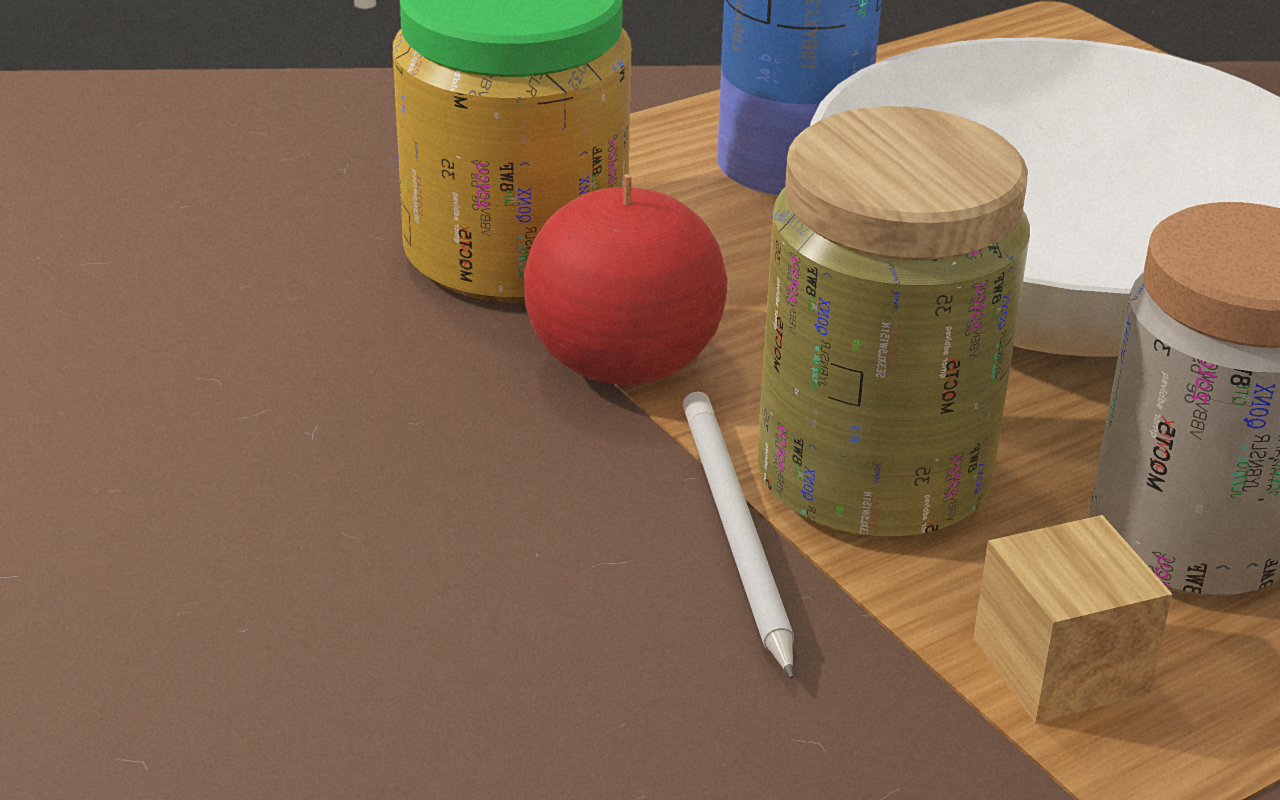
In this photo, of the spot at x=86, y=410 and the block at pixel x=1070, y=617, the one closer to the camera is the block at pixel x=1070, y=617.
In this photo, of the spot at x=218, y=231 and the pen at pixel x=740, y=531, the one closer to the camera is the pen at pixel x=740, y=531.
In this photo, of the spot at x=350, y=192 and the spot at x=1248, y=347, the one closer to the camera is the spot at x=1248, y=347.
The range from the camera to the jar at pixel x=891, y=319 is 56.6cm.
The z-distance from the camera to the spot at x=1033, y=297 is 64.1cm.
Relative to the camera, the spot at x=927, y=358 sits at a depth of 57.3cm.
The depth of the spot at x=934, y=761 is 54.2cm.
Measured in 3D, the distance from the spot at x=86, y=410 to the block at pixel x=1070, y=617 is 32.8cm.
